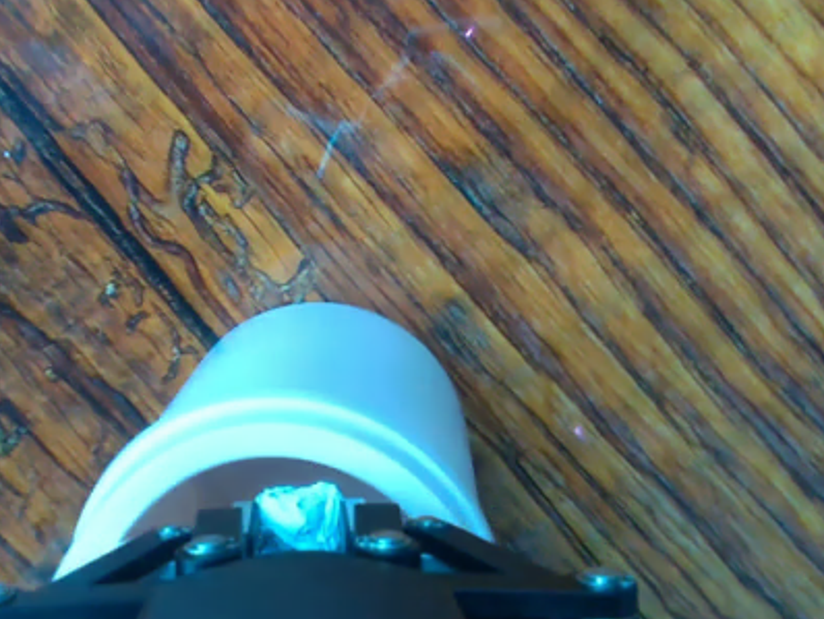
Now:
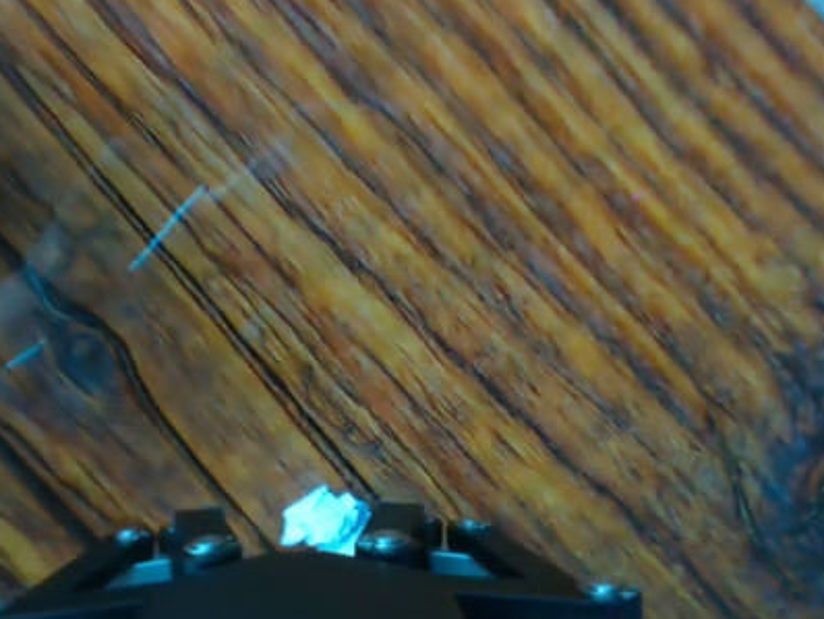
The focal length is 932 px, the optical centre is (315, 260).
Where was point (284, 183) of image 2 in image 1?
[741, 560]
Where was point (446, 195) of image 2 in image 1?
out of view
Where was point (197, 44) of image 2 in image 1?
[675, 450]
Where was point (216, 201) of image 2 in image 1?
[680, 571]
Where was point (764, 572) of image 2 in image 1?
out of view
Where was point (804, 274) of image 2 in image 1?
out of view
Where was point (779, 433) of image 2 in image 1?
out of view
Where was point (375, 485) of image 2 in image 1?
out of view
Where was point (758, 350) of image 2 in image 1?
out of view
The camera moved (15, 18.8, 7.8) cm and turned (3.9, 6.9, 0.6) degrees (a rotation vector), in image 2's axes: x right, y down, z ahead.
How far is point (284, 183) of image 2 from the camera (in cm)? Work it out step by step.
In image 1: (741, 560)
Lens distortion: small
Without the rotation = (741, 560) rotated by (-3.9, -6.9, -0.6) degrees = (623, 612)
Disparity in y = 612 − 183 = 429 px
Pixels from centre = 612 − 260 = 352 px
Depth = (focal length × move down − pixels from centre × move ahead) / disparity = (932 × 18.8 − 352 × 7.8) / 429 = (17521.6 − 2745.6) / 429 = 14776 / 429 = 34.4 cm
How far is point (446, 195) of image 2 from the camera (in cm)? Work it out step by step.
In image 1: out of view, so can't triangulate
Depth ≈ 34.8 cm
